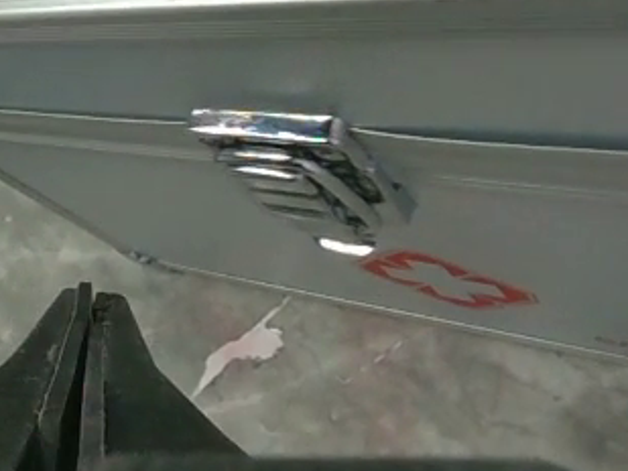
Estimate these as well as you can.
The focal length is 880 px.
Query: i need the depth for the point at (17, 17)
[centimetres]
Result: about 13.4 centimetres
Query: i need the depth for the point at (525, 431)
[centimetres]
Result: about 23.9 centimetres
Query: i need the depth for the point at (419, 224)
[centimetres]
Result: about 17.1 centimetres
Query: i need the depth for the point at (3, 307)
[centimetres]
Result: about 33.5 centimetres
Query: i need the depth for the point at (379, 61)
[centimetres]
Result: about 11.4 centimetres
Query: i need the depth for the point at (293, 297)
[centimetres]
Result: about 28.0 centimetres
